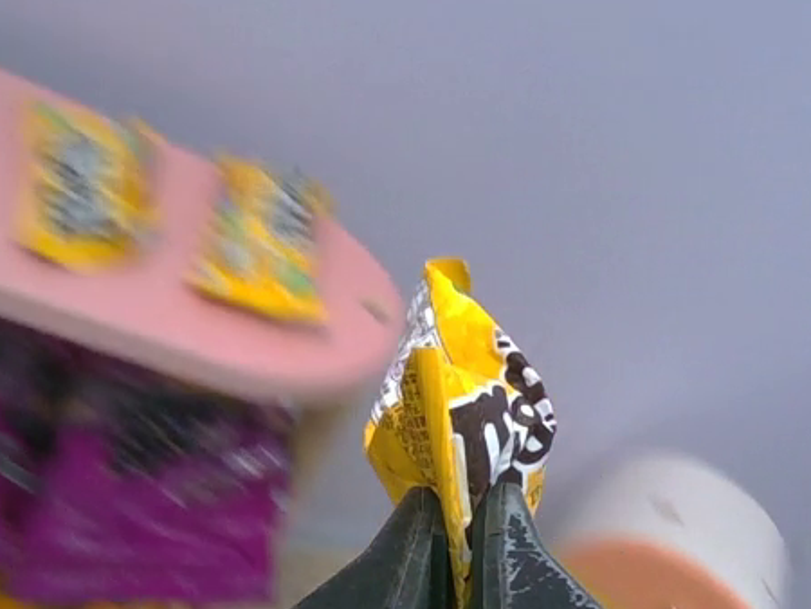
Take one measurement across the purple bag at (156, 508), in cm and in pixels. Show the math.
Actual size: about 11.8 cm
Edge pixels: (47, 473), (270, 545)
Size in the image = sqrt((270 - 47)^2 + (545 - 473)^2) = 234 px
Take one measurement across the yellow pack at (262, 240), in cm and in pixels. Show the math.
Actual size: about 5.6 cm
Edge pixels: (209, 228), (316, 253)
Size in the image = sqrt((316 - 209)^2 + (253 - 228)^2) = 110 px
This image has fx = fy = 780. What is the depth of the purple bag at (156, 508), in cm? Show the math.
Distance = focal length * actual size / size in the image = 780 * 11.8 / 234 = 39.3 cm
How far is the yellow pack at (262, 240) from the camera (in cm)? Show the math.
Distance = focal length * actual size / size in the image = 780 * 5.6 / 110 = 39.7 cm
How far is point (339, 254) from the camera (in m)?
0.467
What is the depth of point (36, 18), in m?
0.450
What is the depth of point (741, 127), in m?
0.592
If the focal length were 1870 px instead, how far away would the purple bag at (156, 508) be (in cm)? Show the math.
Distance = focal length * actual size / size in the image = 1870 * 11.8 / 234 = 94.3 cm
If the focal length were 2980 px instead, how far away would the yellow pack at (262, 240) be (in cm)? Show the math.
Distance = focal length * actual size / size in the image = 2980 * 5.6 / 110 = 151.7 cm
